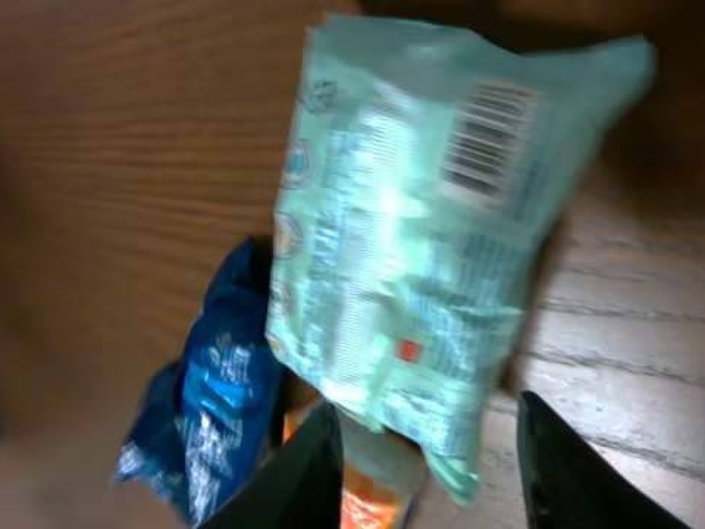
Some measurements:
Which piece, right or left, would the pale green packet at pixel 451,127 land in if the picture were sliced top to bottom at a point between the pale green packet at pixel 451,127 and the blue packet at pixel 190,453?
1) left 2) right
2
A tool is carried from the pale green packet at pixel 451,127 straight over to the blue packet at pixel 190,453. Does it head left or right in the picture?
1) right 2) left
2
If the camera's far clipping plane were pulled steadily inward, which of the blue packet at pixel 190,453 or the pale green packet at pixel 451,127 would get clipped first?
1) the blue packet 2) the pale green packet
1
